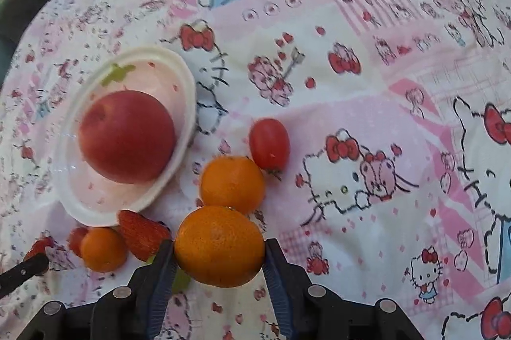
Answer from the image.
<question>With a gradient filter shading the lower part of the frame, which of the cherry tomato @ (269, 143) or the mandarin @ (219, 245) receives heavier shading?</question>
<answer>the mandarin</answer>
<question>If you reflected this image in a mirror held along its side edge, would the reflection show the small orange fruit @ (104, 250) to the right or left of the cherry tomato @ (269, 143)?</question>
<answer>right</answer>
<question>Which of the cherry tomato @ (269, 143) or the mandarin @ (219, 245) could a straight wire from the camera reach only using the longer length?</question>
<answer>the cherry tomato</answer>
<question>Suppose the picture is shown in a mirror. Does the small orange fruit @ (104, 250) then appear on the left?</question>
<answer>no</answer>
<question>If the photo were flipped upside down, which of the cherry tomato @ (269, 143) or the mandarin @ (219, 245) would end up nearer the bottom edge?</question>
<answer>the cherry tomato</answer>
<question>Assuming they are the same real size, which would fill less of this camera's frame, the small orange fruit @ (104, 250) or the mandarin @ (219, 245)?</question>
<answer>the small orange fruit</answer>
